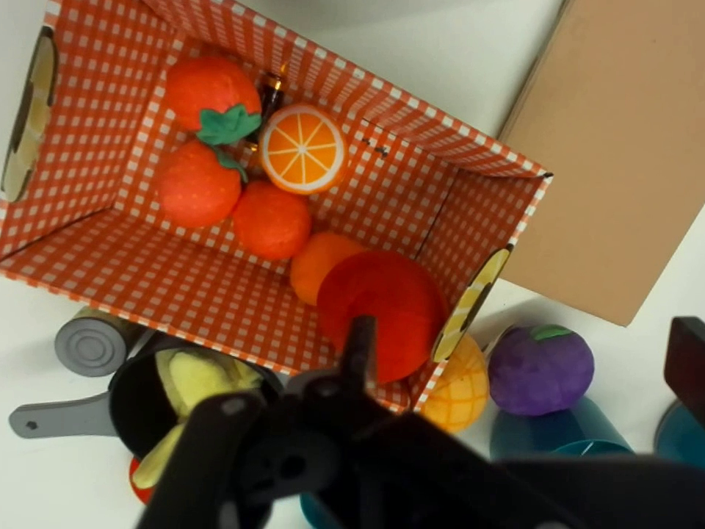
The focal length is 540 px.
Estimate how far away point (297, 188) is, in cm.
34.2
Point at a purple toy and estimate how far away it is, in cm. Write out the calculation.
Location: (542, 372)
Opposite edges: (539, 324), (542, 415)
Span in pixels = sqrt((542 - 539)^2 + (415 - 324)^2) = 91 px
Physical span ≈ 7.0 cm
Depth = focal length * physical span / span in pixels = 540 * 7.0 / 91 = 41.5 cm
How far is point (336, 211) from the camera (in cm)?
38.8
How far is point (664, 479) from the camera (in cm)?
9.0
